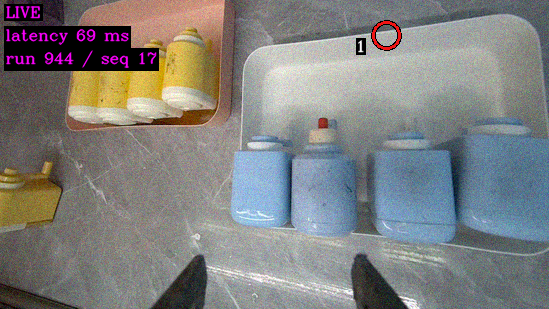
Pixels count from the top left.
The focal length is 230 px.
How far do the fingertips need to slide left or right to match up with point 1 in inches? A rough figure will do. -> Right 4 in
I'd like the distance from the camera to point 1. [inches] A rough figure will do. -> 9 in
